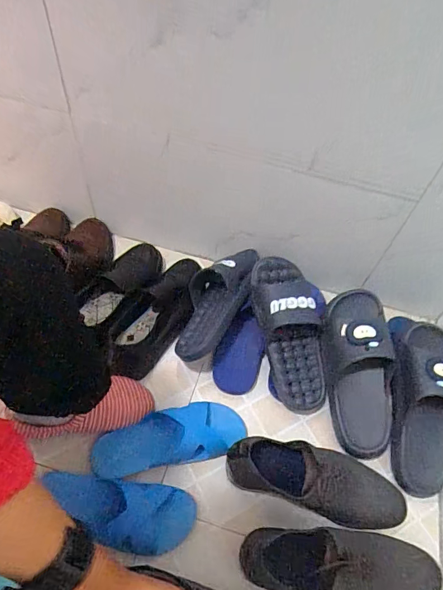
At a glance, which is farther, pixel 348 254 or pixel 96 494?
pixel 348 254

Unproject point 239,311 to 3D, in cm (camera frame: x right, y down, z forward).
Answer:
(3.4, 3.2, 77.0)

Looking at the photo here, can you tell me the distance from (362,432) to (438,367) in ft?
0.539

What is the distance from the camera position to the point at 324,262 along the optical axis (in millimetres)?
829

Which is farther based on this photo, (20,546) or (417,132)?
(417,132)

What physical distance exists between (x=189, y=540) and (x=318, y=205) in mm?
603

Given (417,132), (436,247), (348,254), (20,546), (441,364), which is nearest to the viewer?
(20,546)

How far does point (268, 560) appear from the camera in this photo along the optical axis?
0.524m

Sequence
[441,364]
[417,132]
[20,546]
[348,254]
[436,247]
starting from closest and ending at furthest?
[20,546] → [417,132] → [441,364] → [436,247] → [348,254]

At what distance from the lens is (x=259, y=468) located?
556 mm

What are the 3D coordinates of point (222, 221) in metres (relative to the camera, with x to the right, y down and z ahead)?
(0.001, -0.162, 0.888)

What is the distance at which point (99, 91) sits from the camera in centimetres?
76.5

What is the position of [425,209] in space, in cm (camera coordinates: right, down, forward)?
(33.5, -14.1, 66.1)

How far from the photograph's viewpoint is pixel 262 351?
0.726 metres

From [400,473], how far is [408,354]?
0.199m

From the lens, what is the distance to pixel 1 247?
599 mm

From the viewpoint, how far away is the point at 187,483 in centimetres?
63.8

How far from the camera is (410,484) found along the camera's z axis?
64.8cm

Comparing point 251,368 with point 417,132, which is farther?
point 251,368

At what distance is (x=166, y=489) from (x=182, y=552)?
9.2 centimetres

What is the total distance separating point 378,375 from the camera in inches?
26.06

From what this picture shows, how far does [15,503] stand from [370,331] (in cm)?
55.1

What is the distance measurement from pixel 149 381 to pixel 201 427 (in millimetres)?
143
